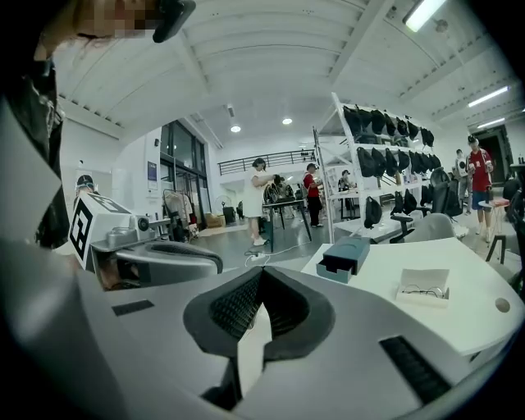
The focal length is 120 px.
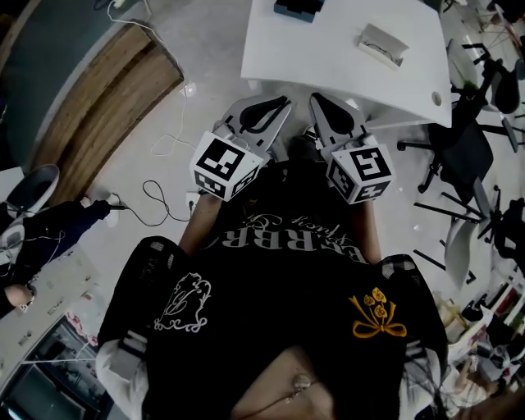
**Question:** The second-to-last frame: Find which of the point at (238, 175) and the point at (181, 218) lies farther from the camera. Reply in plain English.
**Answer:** Measured from the camera, the farther of the point at (238, 175) and the point at (181, 218) is the point at (238, 175).

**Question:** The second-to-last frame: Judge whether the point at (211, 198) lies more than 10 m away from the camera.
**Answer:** No.

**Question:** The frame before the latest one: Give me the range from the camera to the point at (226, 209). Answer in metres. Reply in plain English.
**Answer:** The z-distance from the camera to the point at (226, 209) is 6.28 m.

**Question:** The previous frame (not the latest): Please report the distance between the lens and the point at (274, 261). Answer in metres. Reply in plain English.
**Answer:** By my estimate, the point at (274, 261) is 1.58 m from the camera.

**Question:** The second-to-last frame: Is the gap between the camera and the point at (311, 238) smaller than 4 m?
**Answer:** Yes.

